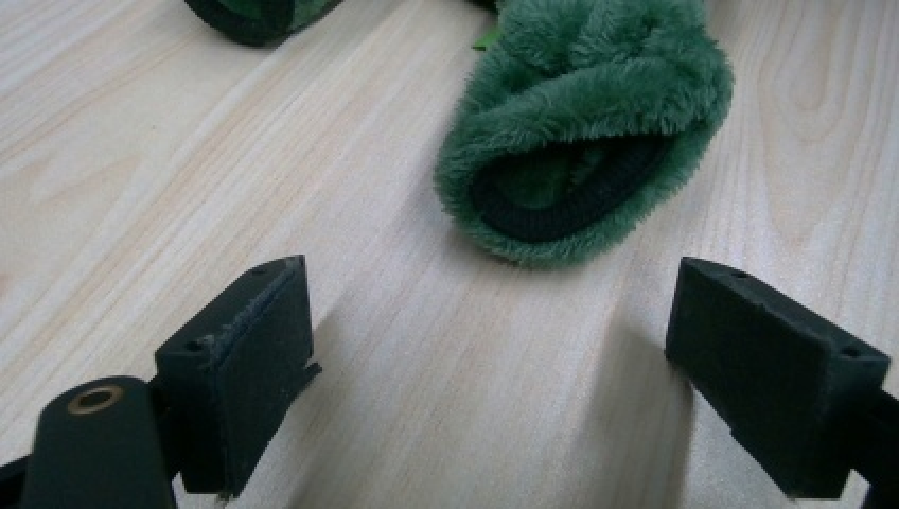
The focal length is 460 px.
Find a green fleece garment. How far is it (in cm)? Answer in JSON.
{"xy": [594, 104], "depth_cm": 9.4}
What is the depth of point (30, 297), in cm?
10.9
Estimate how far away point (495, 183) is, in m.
0.10
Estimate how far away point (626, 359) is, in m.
0.10
